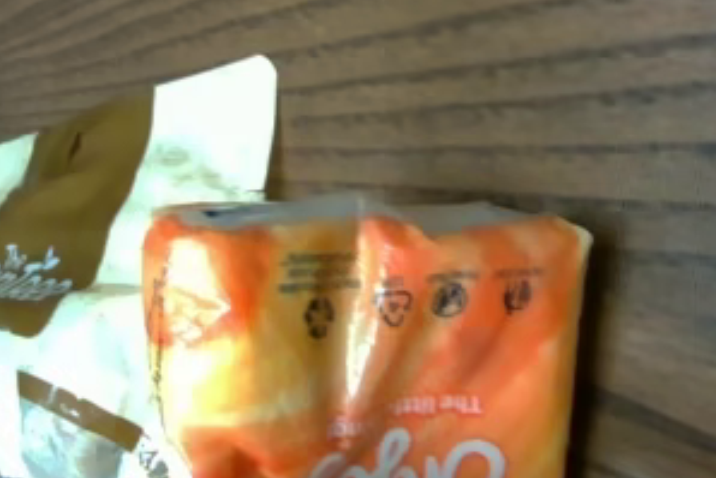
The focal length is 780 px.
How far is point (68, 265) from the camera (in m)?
0.18
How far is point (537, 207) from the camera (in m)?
0.11
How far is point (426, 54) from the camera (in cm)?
12.5
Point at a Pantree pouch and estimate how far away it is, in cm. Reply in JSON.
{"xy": [364, 327], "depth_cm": 8.6}
